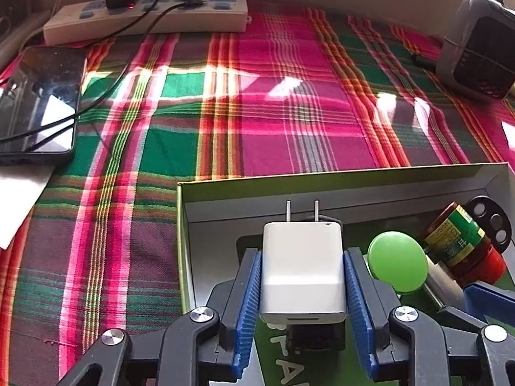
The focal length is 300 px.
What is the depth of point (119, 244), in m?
0.14
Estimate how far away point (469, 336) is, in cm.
6.9
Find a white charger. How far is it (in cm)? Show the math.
Pixel: (302, 289)
Edges: (262, 263), (343, 263)
Span in the image = 343 − 262 = 81 px
Physical span ≈ 3.1 cm
Depth = focal length × physical span / span in the image = 300 × 3.1 / 81 = 11.5 cm
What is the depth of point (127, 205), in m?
0.15
